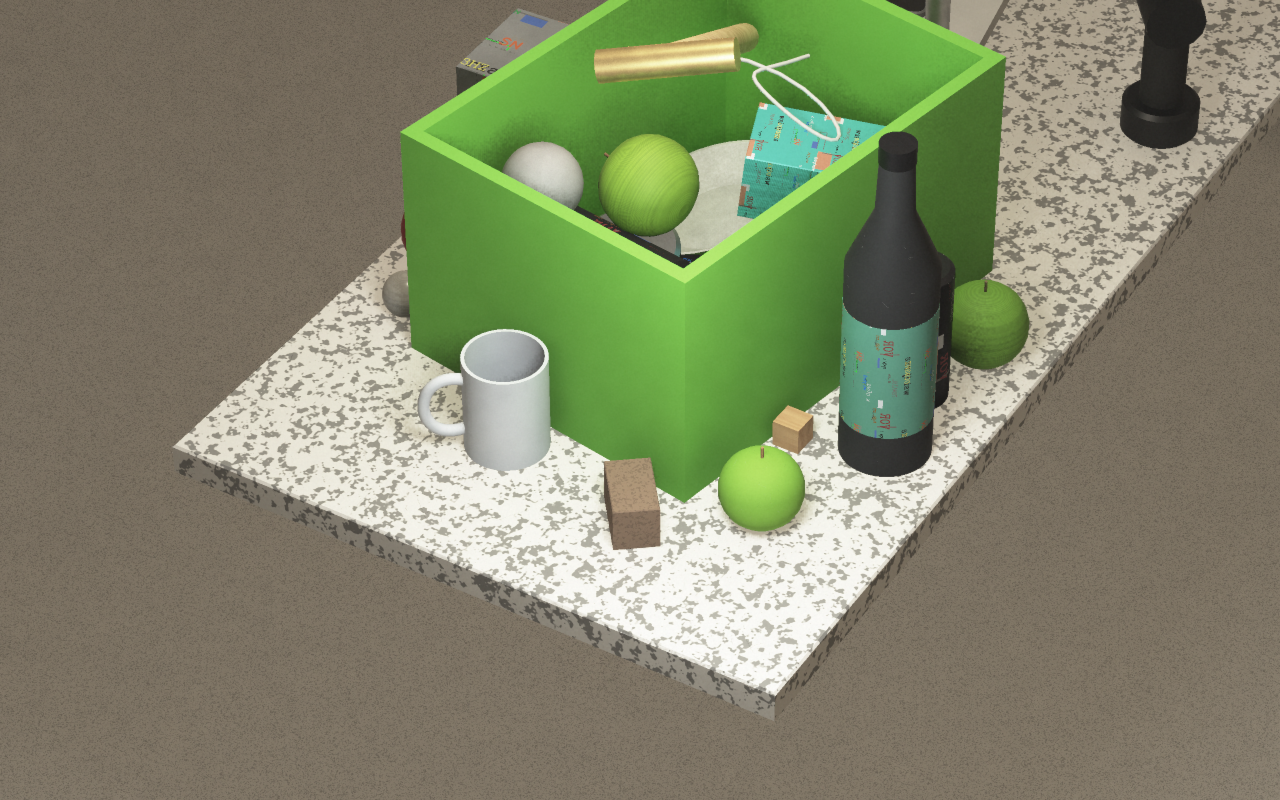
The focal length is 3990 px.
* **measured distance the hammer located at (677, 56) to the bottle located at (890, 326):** 0.27m
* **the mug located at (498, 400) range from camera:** 3.15m
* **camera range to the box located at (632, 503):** 3.11m
